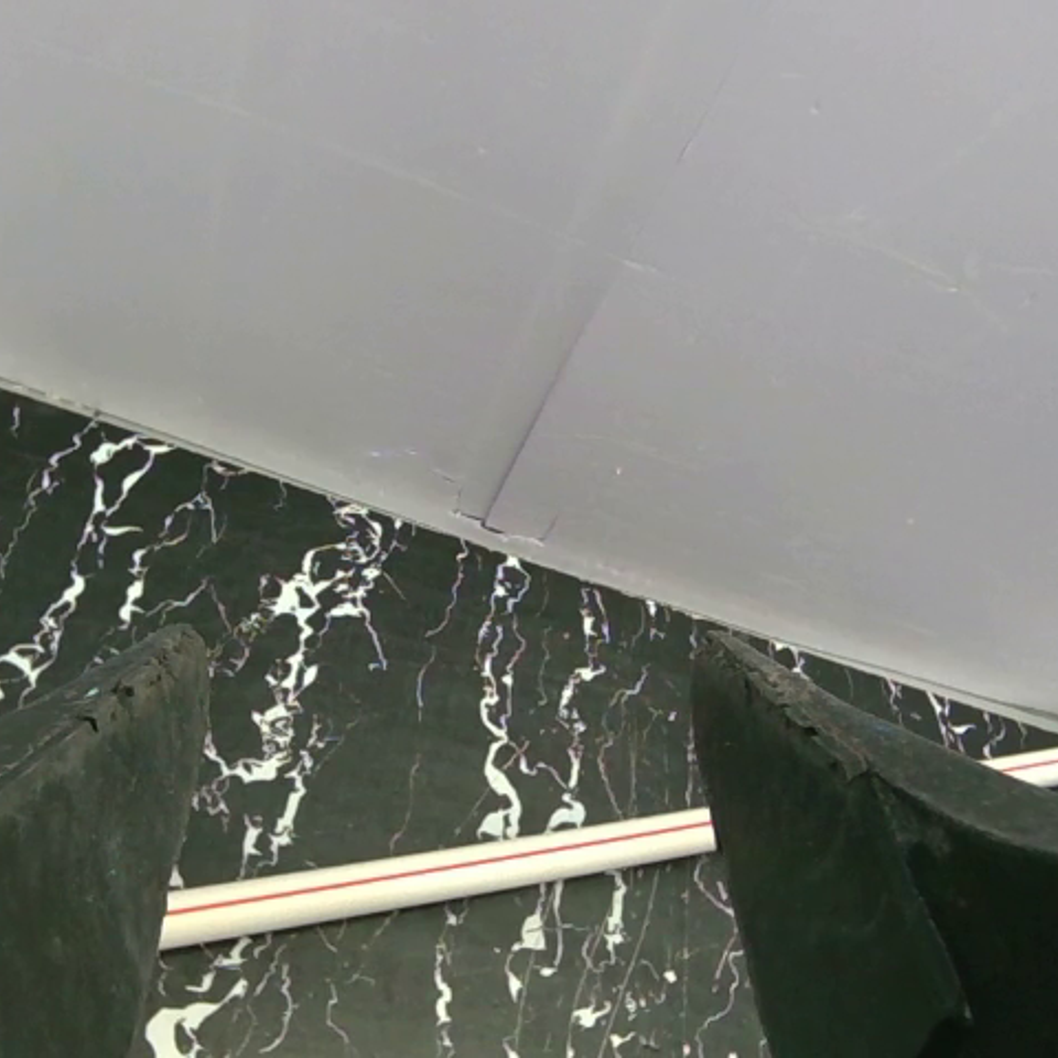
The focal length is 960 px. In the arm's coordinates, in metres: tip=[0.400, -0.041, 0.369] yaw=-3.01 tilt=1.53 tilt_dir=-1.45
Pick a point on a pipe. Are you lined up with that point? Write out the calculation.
Pipe: at (214, 913)
Spot straight below the gripper: (228, 1048)
Offset right in the picture ≈ -0.016 m
Offset up in the picture ≈ 0.052 m
Picture right, in the arm's axes = (cos(yaw), sin(yaw)) = (cos(-3.01), sin(-3.01)) = (-0.991, -0.131)
Picture up, in the arm's axes = (-sin(yaw), cos(yaw)) = (0.131, -0.991)
Move = offset right × picture right + offset up × picture up = -0.016 × (-0.991, -0.131) + 0.052 × (0.131, -0.991) = (0.023, -0.049) m
Target = tip + move = (0.400, -0.041) + (0.023, -0.049) = (0.423, -0.090) m
Distance to move = √(0.023² + (-0.049)²) = 0.054 m
Lined up (within 0.02 m)? 0.054 ≥ 0.02, so no
